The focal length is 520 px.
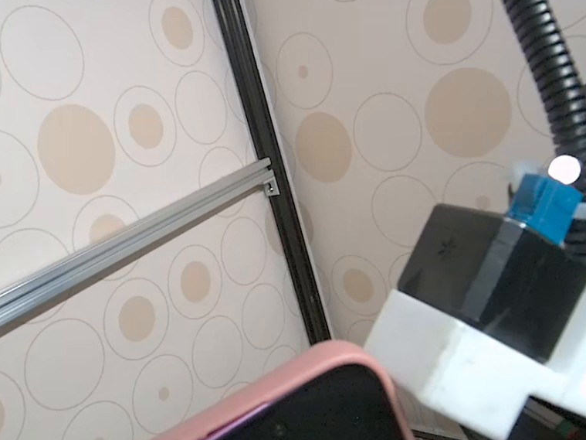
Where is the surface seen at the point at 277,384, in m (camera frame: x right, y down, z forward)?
(-0.004, 0.037, 0.124)

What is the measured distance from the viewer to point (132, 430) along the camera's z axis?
0.67 m

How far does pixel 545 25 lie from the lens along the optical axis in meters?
0.16

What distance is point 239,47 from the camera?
2.769 feet

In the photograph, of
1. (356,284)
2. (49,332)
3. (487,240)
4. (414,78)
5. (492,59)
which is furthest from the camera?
(356,284)

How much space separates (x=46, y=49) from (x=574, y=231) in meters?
0.64

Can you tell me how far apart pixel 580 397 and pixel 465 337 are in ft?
0.12

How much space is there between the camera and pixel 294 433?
0.12m

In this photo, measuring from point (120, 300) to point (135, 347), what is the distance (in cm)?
6.6

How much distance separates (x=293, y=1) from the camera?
31.13 inches

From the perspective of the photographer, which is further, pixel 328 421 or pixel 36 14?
pixel 36 14

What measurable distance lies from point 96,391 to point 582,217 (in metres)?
0.62

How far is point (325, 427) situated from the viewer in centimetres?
12.7

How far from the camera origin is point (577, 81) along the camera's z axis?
0.500 feet

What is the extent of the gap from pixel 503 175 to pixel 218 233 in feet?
1.33

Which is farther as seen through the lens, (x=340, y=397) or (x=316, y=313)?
(x=316, y=313)

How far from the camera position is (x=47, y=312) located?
58.9 centimetres

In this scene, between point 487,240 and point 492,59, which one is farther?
point 492,59

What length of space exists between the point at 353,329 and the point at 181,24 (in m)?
0.55

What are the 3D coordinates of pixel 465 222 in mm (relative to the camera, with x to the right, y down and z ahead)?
(42, 1, 135)

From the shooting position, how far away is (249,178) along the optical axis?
839mm

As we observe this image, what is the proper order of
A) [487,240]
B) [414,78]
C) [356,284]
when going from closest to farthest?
[487,240], [414,78], [356,284]

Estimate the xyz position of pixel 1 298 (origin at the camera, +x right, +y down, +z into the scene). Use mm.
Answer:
(-320, 81, 528)
